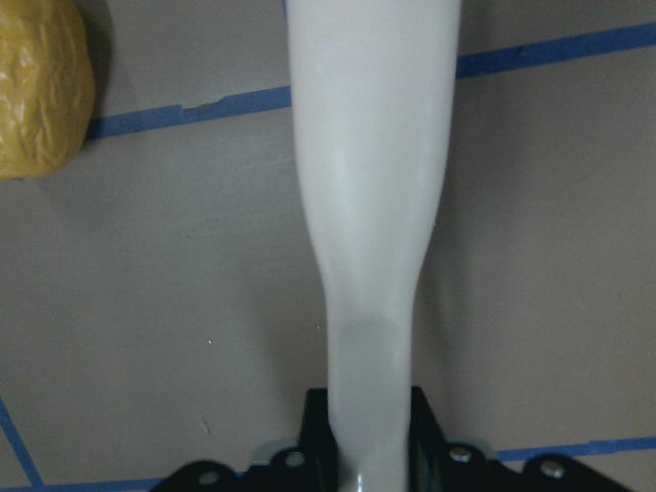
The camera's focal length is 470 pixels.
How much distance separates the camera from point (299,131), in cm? 13.3 cm.
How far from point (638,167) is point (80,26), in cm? 27.1 cm.
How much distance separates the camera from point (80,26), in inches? 8.4 in.
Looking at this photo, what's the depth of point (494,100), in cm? 22.4 cm.
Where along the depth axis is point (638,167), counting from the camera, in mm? 231 mm.
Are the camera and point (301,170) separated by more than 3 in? Yes.
